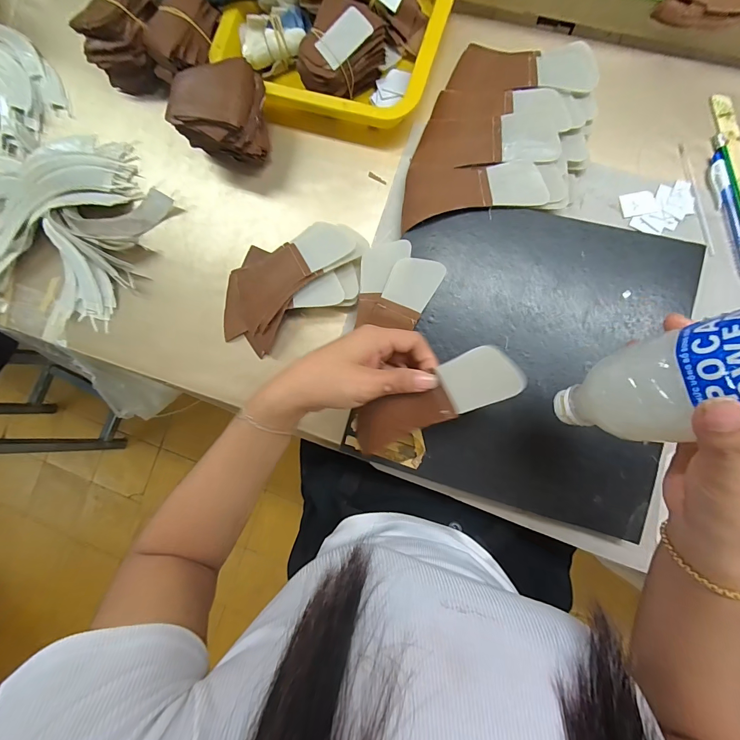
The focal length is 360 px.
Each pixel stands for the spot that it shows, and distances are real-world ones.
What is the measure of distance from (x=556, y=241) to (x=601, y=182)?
0.095 m

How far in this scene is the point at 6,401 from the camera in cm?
110.8

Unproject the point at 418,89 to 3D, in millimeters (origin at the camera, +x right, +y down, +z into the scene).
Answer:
(53, -306, 393)

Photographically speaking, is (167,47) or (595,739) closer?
(595,739)

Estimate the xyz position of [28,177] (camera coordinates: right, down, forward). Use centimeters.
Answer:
(-42.4, -23.9, 44.7)

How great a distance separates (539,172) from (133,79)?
0.508 metres

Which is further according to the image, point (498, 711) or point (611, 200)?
point (611, 200)

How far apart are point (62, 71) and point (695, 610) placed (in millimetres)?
886

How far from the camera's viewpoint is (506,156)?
0.387 meters

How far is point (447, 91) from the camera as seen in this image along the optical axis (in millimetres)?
414

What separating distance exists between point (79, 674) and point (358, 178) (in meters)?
0.479

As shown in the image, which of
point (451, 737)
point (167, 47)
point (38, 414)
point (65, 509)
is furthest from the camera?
point (65, 509)

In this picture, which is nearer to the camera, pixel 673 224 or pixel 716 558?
pixel 716 558

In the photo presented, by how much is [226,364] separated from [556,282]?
387 millimetres

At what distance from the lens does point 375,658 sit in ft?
0.620

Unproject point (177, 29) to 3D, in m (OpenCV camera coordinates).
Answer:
(-0.215, -0.380, 0.402)

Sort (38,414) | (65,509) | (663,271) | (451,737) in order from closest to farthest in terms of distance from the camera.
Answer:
(451,737) < (663,271) < (38,414) < (65,509)

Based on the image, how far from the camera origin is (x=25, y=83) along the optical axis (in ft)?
1.579

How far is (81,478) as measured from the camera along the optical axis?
4.077 ft

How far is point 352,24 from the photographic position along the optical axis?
368 mm

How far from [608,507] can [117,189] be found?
676 millimetres

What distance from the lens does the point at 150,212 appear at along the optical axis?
458 millimetres

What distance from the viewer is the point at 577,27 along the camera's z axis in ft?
1.335
